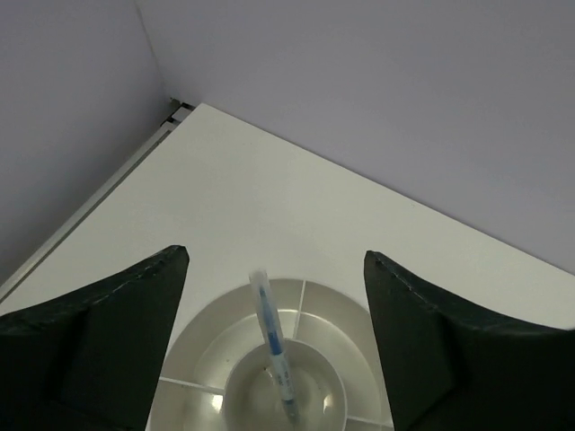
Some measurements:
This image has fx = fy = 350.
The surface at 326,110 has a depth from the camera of 347 millimetres.
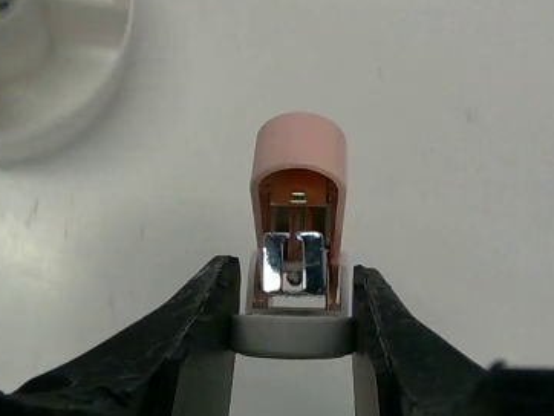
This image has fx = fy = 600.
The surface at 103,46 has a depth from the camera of 331 millimetres.
